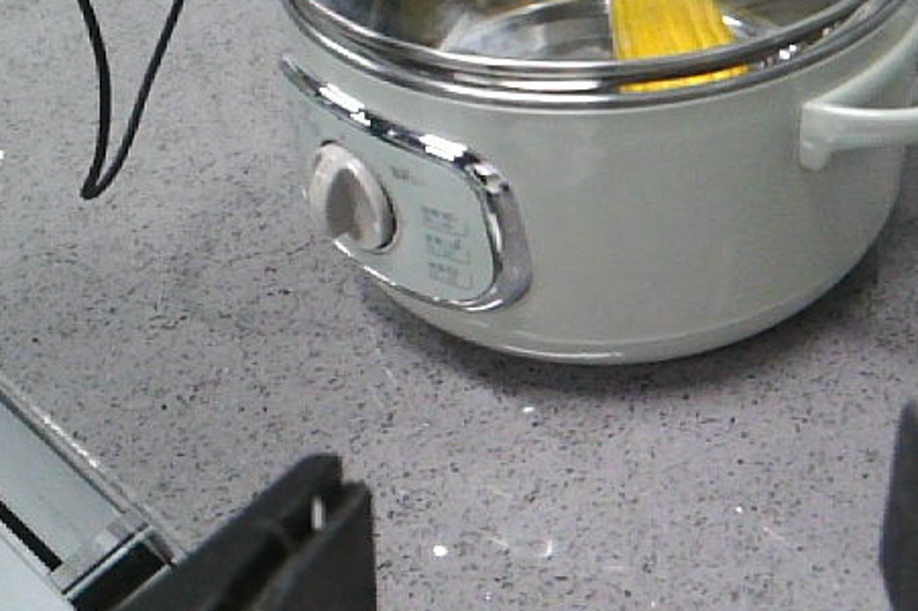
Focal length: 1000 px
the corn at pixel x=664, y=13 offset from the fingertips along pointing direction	313 millimeters
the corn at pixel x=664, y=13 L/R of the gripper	right
